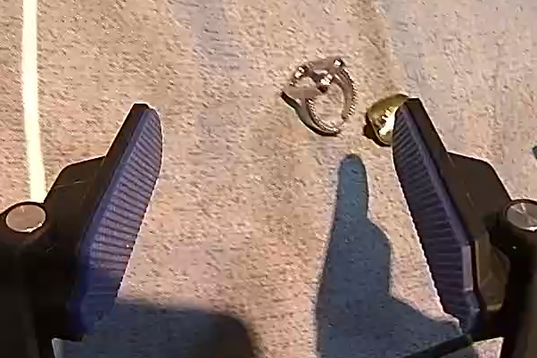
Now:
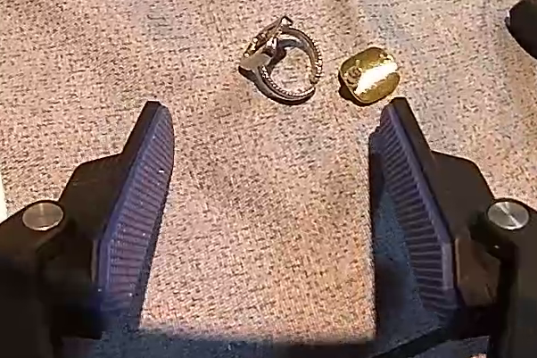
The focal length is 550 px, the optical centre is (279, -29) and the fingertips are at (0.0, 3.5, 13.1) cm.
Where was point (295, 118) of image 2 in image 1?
[327, 149]
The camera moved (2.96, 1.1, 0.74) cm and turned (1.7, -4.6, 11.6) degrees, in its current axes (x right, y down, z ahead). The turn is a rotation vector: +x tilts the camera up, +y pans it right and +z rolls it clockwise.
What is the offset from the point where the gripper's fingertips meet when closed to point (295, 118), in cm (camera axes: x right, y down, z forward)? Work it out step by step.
Match in image 1: (327, 149)
Lens distortion: small
Without the rotation = (327, 149) rotated by (-1.7, 4.6, -11.6) degrees = (410, 151)
Disparity in x = 410 - 295 = 115 px
Pixels from centre = 410 - 279 = 131 px
Depth = (focal length * move right - pixels from centre * move ahead) / disparity = (550 * 2.96 - 131 * 0.74) / 115 = (1628 - 96.94) / 115 = 1531.06 / 115 = 13.3 cm
Right of the camera = (x - centre x) * depth / focal length = (295 - 279) * 13.3 / 550 = 0.4 cm
Down from the camera = (y - centre y) * depth / focal length = (118 - (-29)) * 13.3 / 550 = 3.6 cm
From the fingertips = (right, down, depth) - fingertips = (0.4, 3.6, 13.3) - (0.0, 3.5, 13.1) = (0.4, 0.1, 0.2) cm
Between the fingers? yes
